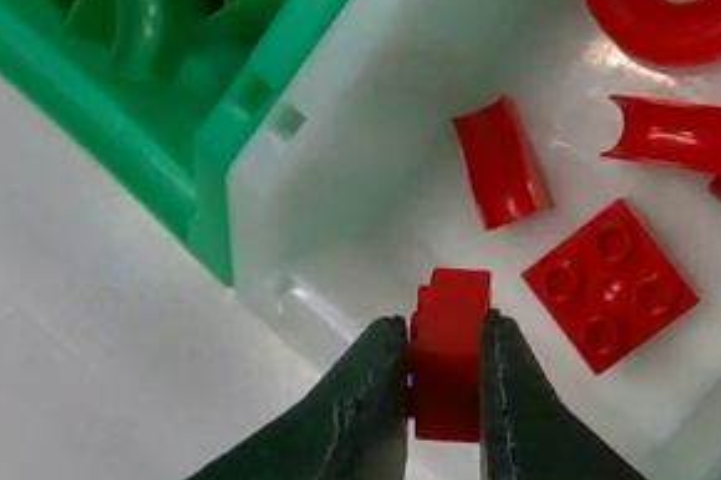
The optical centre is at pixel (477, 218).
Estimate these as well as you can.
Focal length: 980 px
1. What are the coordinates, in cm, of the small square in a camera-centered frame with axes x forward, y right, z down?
(23.8, 3.3, 1.6)
